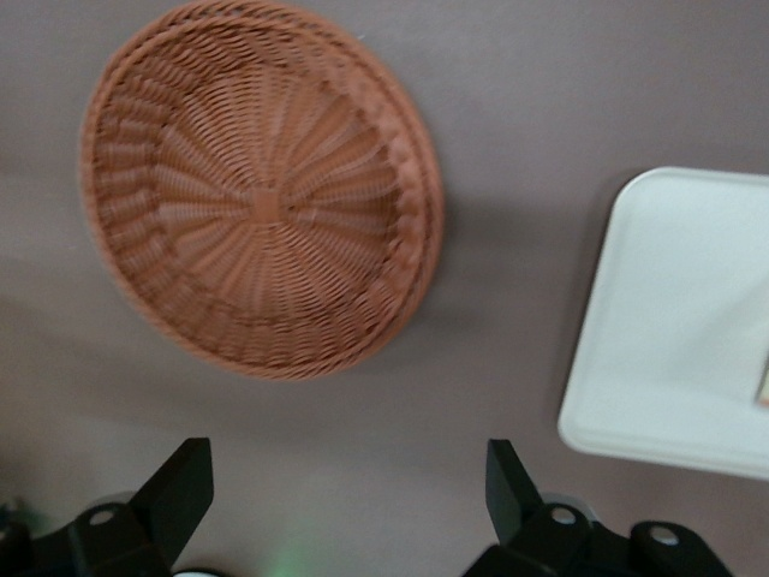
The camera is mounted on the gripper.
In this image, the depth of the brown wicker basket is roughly 39.6 cm.
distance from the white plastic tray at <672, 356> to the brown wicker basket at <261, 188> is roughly 38.8 cm
